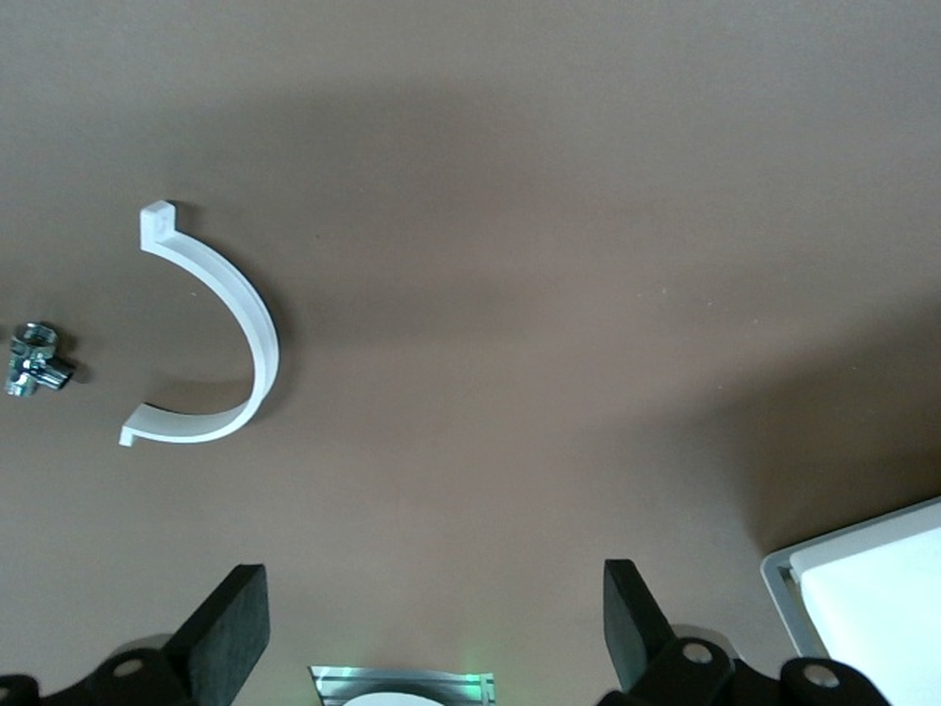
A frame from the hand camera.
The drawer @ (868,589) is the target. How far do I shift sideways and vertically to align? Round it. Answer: Right by 31 cm and down by 13 cm.
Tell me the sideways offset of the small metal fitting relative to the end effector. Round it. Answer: Left by 30 cm.
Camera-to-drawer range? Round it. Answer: 43 cm.
